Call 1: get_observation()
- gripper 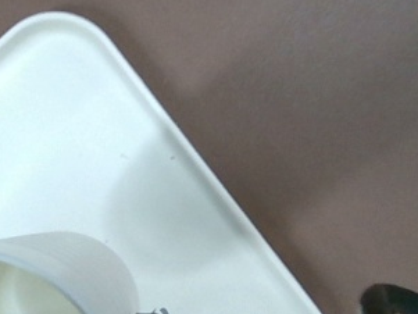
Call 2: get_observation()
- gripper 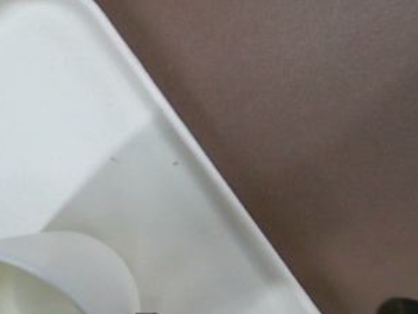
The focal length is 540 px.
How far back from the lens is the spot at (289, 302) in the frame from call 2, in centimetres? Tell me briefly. Approximately 20.3 cm.
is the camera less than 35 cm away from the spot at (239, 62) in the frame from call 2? yes
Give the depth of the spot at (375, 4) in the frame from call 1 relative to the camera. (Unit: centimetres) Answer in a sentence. The camera is 24.3 cm from the spot at (375, 4) in the frame from call 1.
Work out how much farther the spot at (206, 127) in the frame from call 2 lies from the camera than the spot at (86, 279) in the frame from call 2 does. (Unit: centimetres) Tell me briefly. 6.0 cm behind.
